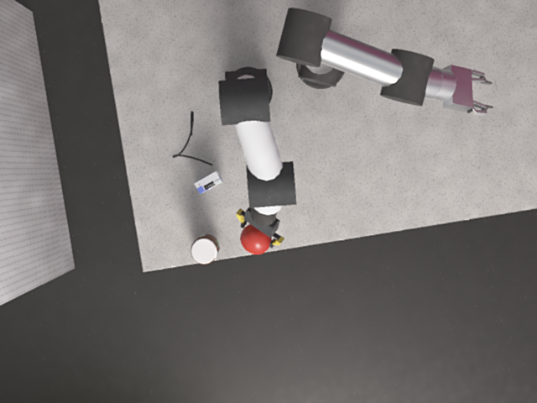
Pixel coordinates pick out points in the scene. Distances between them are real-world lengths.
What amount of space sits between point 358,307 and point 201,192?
1207mm

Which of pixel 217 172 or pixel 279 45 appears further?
pixel 217 172

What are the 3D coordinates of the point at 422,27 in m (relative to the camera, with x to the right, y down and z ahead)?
(0.402, -0.455, 3.338)

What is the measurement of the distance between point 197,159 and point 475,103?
2.542 feet

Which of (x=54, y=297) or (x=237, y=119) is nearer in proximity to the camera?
(x=237, y=119)

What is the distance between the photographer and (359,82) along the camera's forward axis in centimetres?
334.2

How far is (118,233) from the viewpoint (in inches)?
169.21

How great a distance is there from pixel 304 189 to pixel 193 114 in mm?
350

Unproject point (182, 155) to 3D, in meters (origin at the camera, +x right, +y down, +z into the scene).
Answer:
(-0.225, -0.120, 3.344)

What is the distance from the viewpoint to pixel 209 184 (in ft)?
10.685

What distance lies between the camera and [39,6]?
4.280 m

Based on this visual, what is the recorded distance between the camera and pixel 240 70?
10.853ft

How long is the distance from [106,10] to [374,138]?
0.776 metres

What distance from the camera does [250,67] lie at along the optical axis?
3.310 metres

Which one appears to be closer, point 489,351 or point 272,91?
point 272,91

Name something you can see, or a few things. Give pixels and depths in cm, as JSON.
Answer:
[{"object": "box", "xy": [208, 182], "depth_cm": 325.7}]

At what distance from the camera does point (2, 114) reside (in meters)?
3.521

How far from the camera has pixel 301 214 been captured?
10.997ft
